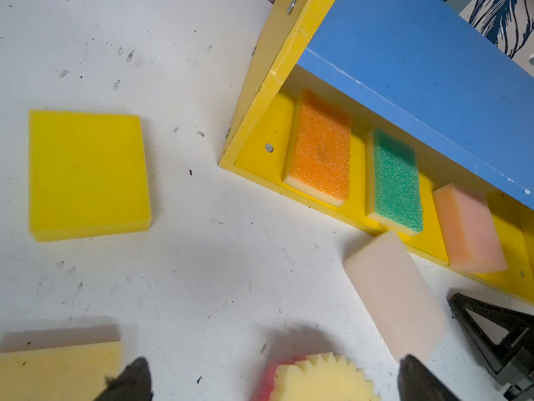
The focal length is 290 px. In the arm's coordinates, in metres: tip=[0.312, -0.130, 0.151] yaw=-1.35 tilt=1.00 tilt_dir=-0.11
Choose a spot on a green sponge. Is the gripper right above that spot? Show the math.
Green sponge: at (395, 183)
Where the gripper would land: (181, 363)
Offset right in the picture ≈ 0.219 m
Offset up in the picture ≈ 0.174 m
Picture right, in the arm's axes = (cos(yaw), sin(yaw)) = (cos(-1.35), sin(-1.35)) = (0.219, -0.976)
Picture up, in the arm's axes = (-sin(yaw), cos(yaw)) = (0.976, 0.219)
Move = offset right · picture right + offset up · picture up = 0.219 · (0.219, -0.976) + 0.174 · (0.976, 0.219) = (0.218, -0.176) m
New position = tip + move = (0.312, -0.130) + (0.218, -0.176) = (0.530, -0.306) m
Length of the move = √(0.218² + (-0.176)²) = 0.280 m
Lined up (within 0.02 m)? 0.280 ≥ 0.02, so no
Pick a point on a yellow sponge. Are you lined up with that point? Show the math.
Yellow sponge: at (88, 172)
Where the gripper would land: (181, 363)
Offset right in the picture ≈ -0.084 m
Offset up in the picture ≈ 0.113 m
Picture right, in the arm's axes = (cos(yaw), sin(yaw)) = (cos(-1.35), sin(-1.35)) = (0.219, -0.976)
Picture up, in the arm's axes = (-sin(yaw), cos(yaw)) = (0.976, 0.219)
Move = offset right · picture right + offset up · picture up = -0.084 · (0.219, -0.976) + 0.113 · (0.976, 0.219) = (0.092, 0.107) m
New position = tip + move = (0.312, -0.130) + (0.092, 0.107) = (0.404, -0.023) m
Length of the move = √(0.092² + 0.107²) = 0.141 m
Lined up (within 0.02 m)? 0.141 ≥ 0.02, so no
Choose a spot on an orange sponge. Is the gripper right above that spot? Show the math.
Orange sponge: at (321, 149)
Where the gripper would land: (181, 363)
Offset right in the picture ≈ 0.114 m
Offset up in the picture ≈ 0.188 m
Picture right, in the arm's axes = (cos(yaw), sin(yaw)) = (cos(-1.35), sin(-1.35)) = (0.219, -0.976)
Picture up, in the arm's axes = (-sin(yaw), cos(yaw)) = (0.976, 0.219)
Move = offset right · picture right + offset up · picture up = 0.114 · (0.219, -0.976) + 0.188 · (0.976, 0.219) = (0.208, -0.070) m
New position = tip + move = (0.312, -0.130) + (0.208, -0.070) = (0.520, -0.200) m
Length of the move = √(0.208² + (-0.070)²) = 0.219 m
Lined up (within 0.02 m)? 0.219 ≥ 0.02, so no
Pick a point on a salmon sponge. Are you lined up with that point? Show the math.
Salmon sponge: at (468, 228)
Where the gripper would land: (181, 363)
Offset right in the picture ≈ 0.326 m
Offset up in the picture ≈ 0.136 m
Picture right, in the arm's axes = (cos(yaw), sin(yaw)) = (cos(-1.35), sin(-1.35)) = (0.219, -0.976)
Picture up, in the arm's axes = (-sin(yaw), cos(yaw)) = (0.976, 0.219)
Move = offset right · picture right + offset up · picture up = 0.326 · (0.219, -0.976) + 0.136 · (0.976, 0.219) = (0.204, -0.288) m
New position = tip + move = (0.312, -0.130) + (0.204, -0.288) = (0.516, -0.418) m
Length of the move = √(0.204² + (-0.288)²) = 0.353 m
Lined up (within 0.02 m)? 0.353 ≥ 0.02, so no
